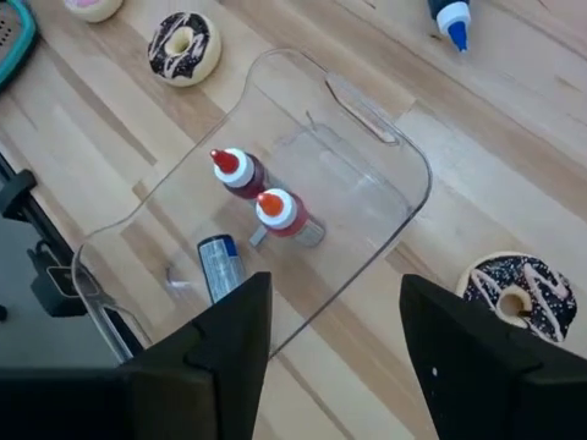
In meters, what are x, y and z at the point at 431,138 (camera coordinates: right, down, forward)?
(0.127, -0.075, 0.364)

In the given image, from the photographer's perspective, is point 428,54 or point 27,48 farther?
point 27,48

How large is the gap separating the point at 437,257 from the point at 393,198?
2.56 inches

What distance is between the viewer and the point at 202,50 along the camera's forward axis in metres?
0.42

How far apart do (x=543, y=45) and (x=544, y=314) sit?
0.24 m

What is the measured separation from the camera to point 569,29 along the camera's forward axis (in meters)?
0.35

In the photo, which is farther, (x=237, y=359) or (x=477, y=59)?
(x=477, y=59)

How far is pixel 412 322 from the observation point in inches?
3.77

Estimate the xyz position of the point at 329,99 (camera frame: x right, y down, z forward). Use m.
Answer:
(0.036, -0.121, 0.400)

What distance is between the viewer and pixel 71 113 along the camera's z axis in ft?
1.62

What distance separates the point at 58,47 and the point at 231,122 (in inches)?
11.22

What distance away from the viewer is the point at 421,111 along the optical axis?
37.1 centimetres

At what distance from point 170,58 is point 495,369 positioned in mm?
446

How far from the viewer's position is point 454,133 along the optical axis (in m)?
0.36

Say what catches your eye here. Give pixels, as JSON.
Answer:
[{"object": "clear bin", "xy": [312, 208]}]

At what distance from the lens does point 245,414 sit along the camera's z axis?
0.08 metres

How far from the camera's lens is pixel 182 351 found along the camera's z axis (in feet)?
0.21

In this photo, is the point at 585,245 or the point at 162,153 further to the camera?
the point at 162,153
